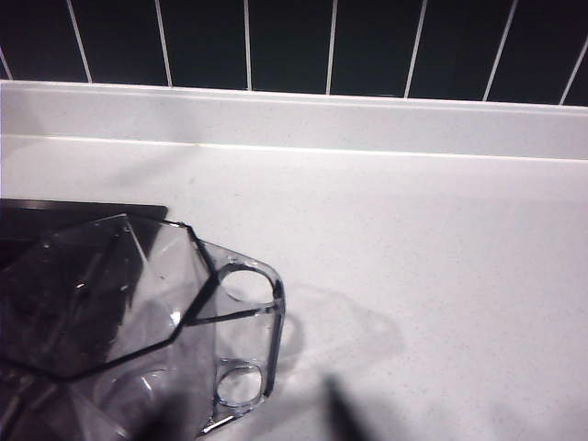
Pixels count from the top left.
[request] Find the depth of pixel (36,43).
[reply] about 38.7 centimeters
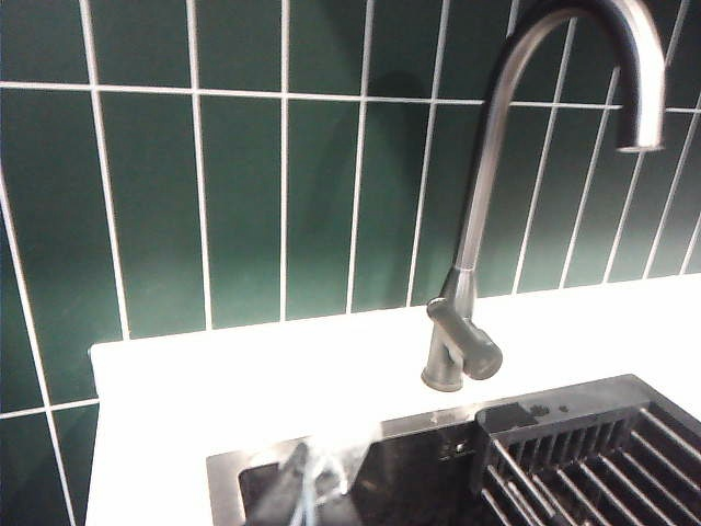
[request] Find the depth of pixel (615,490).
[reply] about 53.2 centimeters
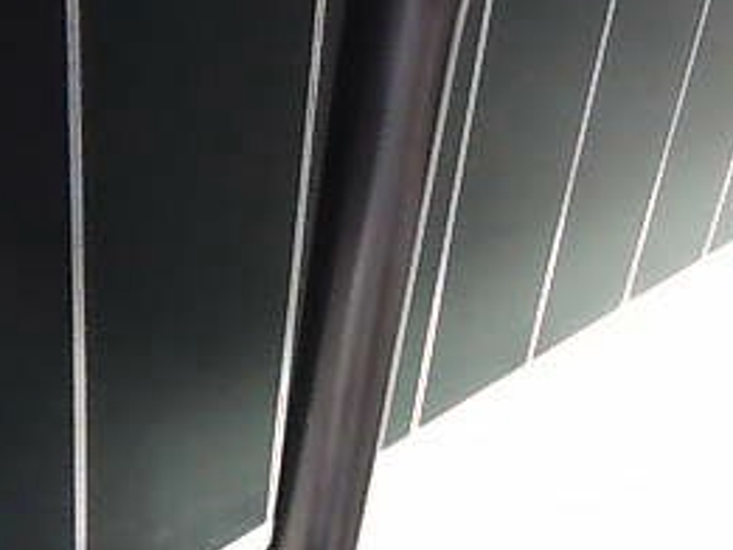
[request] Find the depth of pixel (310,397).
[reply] about 30.6 centimeters
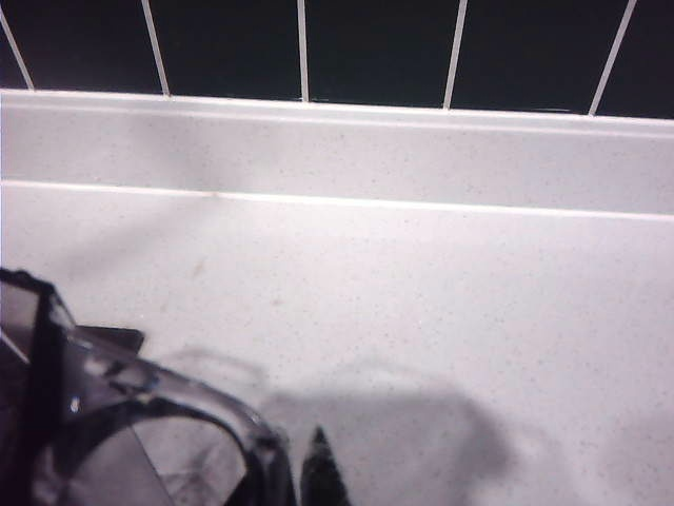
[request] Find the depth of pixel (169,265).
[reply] about 24.7 centimeters
